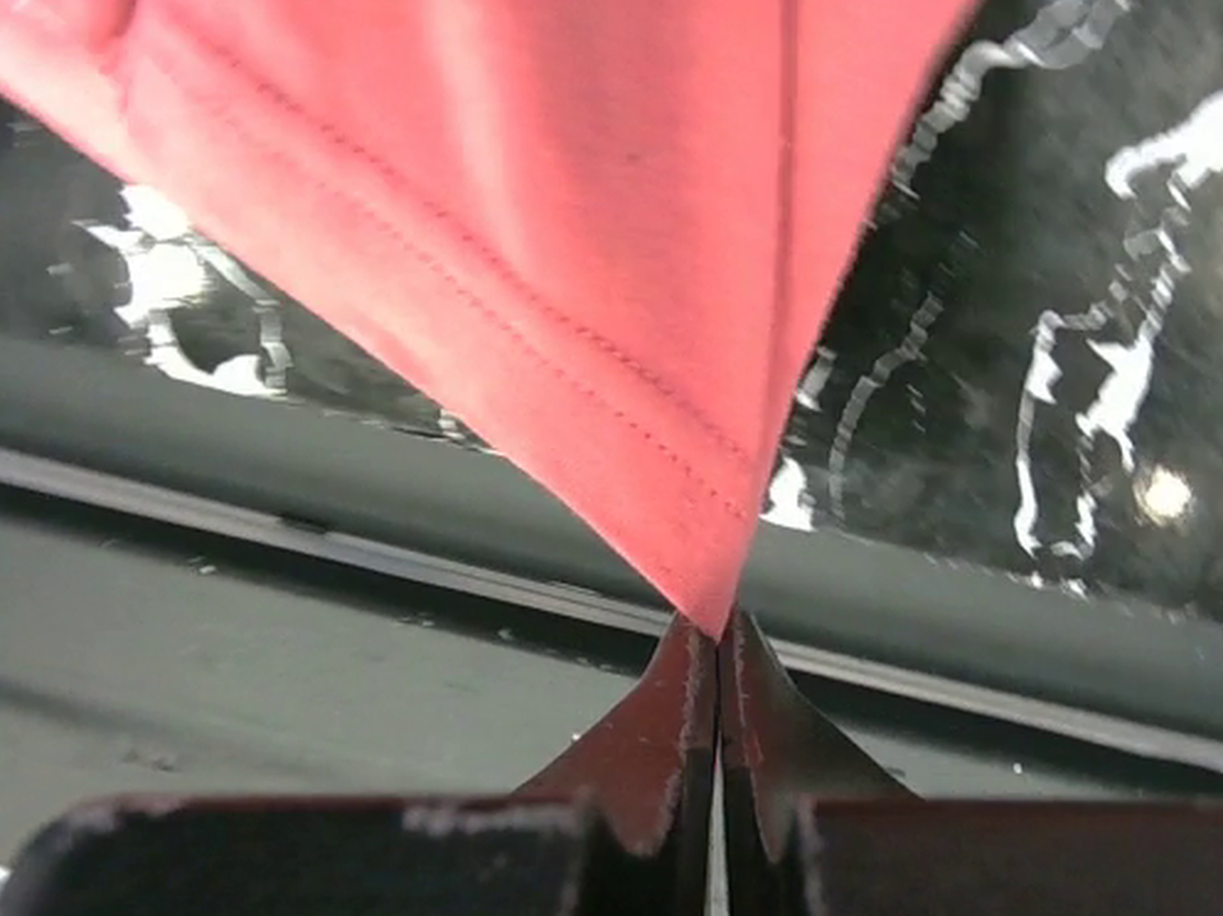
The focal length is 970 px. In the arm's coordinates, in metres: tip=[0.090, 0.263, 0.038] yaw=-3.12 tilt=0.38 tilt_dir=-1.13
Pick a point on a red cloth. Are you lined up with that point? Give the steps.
Red cloth: at (557, 151)
Spot straight below the gripper: (747, 523)
Offset right in the image ≈ -0.024 m
Offset up in the image ≈ 0.069 m
Image right, in the arm's axes = (cos(yaw), sin(yaw)) = (cos(-3.12), sin(-3.12)) = (-1.000, -0.022)
Image up, in the arm's axes = (-sin(yaw), cos(yaw)) = (0.022, -1.000)
Move = offset right · image right + offset up · image up = -0.024 · (-1.000, -0.022) + 0.069 · (0.022, -1.000) = (0.026, -0.068) m
Target = tip + move = (0.090, 0.263) + (0.026, -0.068) = (0.116, 0.195) m
Distance to move = √(0.026² + (-0.068)²) = 0.073 m
Lined up (within 0.02 m)? 0.073 ≥ 0.02, so no
